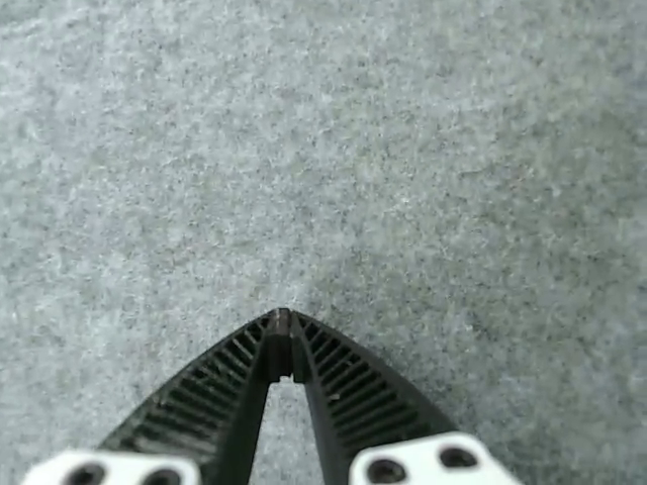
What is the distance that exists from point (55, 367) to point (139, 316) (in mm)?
35

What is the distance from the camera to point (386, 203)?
136mm

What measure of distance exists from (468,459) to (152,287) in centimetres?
11.0

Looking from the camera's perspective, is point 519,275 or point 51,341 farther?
point 51,341

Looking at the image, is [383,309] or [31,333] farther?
[31,333]

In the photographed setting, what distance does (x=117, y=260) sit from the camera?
15.3 centimetres

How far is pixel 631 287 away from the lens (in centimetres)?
12.1

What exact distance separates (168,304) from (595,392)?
125 millimetres

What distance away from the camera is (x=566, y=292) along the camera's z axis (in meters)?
0.124

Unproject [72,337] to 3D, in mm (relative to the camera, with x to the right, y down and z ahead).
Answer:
(-80, 33, 154)

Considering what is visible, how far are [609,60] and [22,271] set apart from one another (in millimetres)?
195

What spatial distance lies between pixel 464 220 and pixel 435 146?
2.3 cm

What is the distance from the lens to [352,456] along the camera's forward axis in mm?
76

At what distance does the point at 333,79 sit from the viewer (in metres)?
0.142

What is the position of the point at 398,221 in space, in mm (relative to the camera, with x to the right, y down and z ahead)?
(25, -5, 135)

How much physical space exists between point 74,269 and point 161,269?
1.28 inches

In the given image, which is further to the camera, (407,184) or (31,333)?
(31,333)

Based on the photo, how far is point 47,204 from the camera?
16.1cm

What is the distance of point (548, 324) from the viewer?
12.5 cm

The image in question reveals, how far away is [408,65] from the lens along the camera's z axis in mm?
137

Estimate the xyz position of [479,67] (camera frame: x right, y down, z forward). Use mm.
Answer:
(48, -49, 133)
